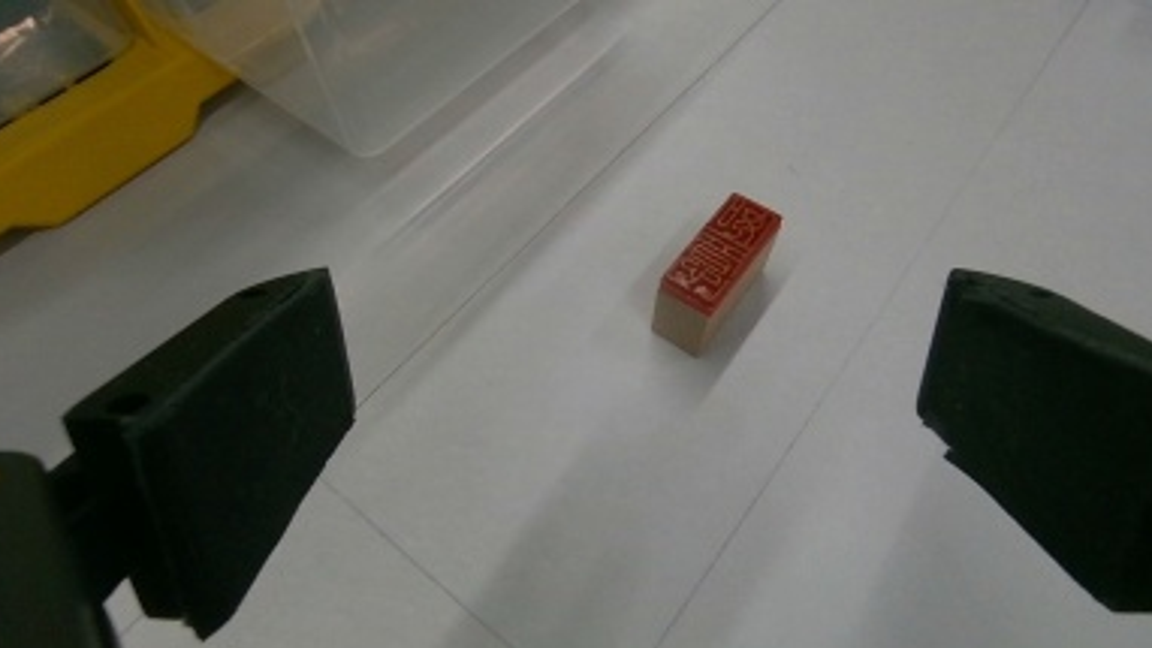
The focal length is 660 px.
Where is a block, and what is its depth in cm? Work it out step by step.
Position in the image: (719, 272)
Edge pixels: (665, 340), (758, 207)
Apparent span = sqrt((758 - 665)**2 + (340 - 207)**2) = 162 px
Real span ~ 4.0 cm
Distance from the camera = focal length * real span / apparent span = 660 * 4.0 / 162 = 16.3 cm
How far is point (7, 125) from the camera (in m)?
0.19
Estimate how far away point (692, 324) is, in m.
0.16
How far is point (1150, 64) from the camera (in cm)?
22.0
